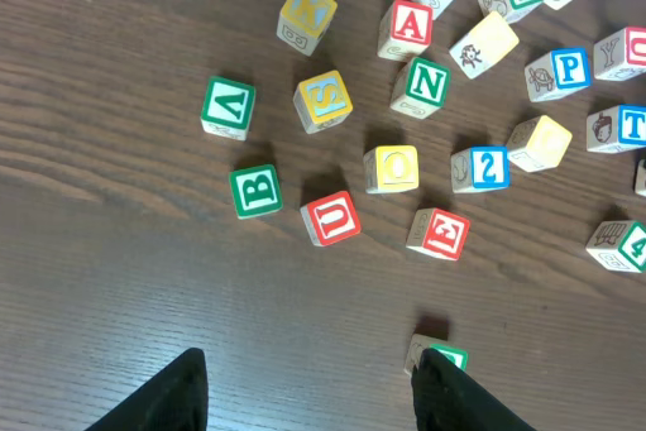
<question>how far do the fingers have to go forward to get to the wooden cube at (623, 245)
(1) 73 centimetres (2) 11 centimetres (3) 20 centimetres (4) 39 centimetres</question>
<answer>3</answer>
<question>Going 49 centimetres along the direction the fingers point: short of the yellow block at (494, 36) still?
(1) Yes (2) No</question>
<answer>2</answer>
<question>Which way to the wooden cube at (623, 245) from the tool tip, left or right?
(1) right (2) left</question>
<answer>1</answer>
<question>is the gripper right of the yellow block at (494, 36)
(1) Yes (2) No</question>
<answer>2</answer>
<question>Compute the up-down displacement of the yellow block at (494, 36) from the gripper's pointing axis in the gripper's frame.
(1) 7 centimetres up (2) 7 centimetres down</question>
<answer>1</answer>
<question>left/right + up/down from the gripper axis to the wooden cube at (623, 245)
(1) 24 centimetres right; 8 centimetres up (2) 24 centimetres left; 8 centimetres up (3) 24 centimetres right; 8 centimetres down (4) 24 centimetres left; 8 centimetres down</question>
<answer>3</answer>
